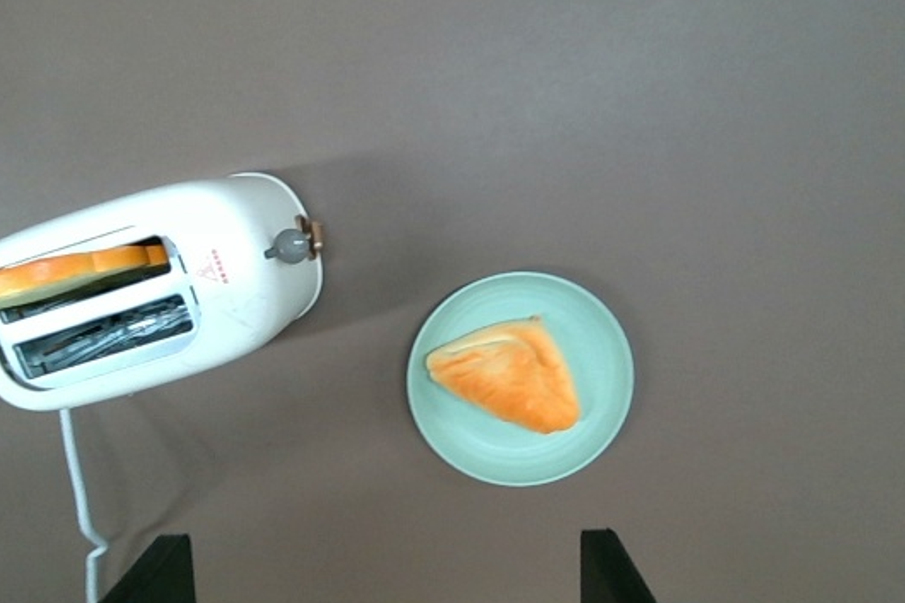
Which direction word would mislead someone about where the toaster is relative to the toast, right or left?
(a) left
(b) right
a
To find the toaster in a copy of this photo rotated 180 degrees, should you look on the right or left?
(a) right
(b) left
a
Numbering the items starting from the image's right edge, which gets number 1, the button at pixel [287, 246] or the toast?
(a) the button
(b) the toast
a
